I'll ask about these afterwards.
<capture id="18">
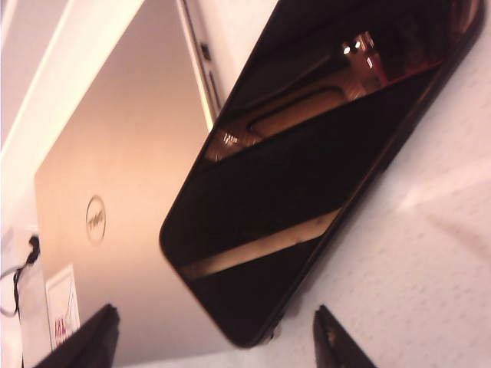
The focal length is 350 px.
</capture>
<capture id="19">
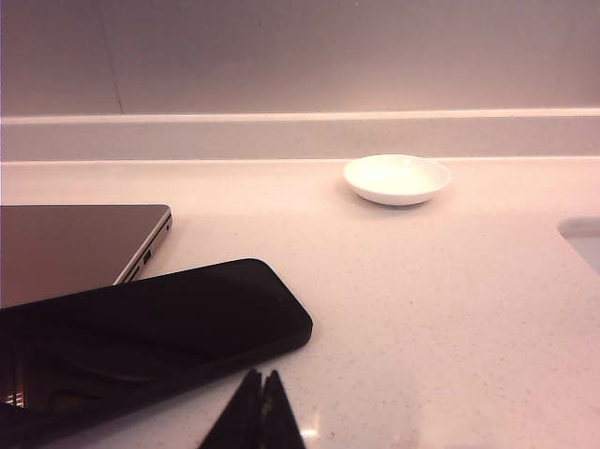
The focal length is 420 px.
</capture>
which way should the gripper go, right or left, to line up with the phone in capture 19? left
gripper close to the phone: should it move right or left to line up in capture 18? right
